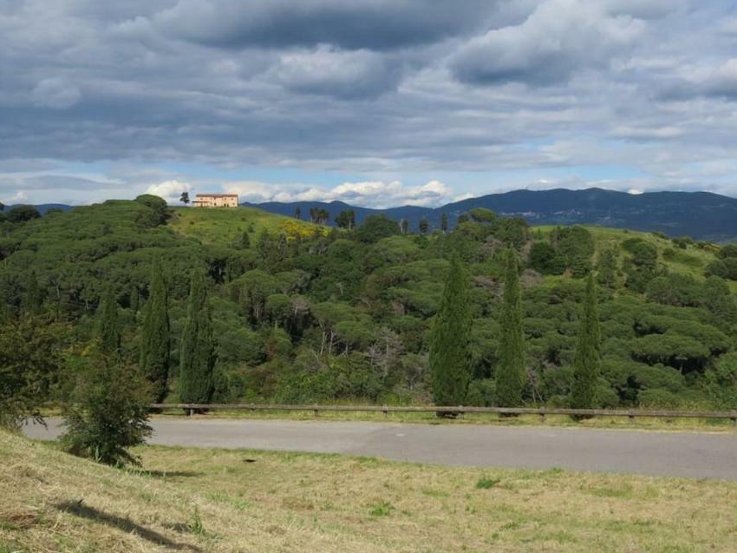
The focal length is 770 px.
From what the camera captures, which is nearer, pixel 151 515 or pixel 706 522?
pixel 151 515

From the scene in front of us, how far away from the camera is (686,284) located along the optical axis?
7889cm

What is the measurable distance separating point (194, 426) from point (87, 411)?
41.1 ft

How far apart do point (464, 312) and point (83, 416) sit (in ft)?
56.4

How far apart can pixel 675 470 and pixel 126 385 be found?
1162 cm

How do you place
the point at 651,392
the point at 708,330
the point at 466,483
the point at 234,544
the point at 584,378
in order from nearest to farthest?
the point at 234,544 < the point at 466,483 < the point at 584,378 < the point at 651,392 < the point at 708,330

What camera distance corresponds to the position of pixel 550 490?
51.3 ft

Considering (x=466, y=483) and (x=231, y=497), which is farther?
(x=466, y=483)

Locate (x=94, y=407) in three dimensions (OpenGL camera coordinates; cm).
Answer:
(-526, -251, -1505)

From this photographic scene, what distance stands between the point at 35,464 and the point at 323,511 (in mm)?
6626

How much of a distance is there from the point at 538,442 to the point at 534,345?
1713 inches

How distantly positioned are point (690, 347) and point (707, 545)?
5329 cm

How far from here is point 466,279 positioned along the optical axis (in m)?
31.1

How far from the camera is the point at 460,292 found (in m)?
30.2

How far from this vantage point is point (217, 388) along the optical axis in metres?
49.0

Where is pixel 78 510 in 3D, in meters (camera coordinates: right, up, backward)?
(-2.54, -2.04, -6.90)

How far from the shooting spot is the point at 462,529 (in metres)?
13.6

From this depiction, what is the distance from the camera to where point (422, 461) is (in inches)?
757

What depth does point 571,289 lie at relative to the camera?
3100 inches

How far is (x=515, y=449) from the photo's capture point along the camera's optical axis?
2008 cm

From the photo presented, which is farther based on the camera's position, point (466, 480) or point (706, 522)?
point (466, 480)

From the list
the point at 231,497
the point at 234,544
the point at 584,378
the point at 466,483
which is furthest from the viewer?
the point at 584,378

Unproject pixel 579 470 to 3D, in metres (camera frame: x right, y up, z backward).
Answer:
(4.62, -4.25, -17.11)
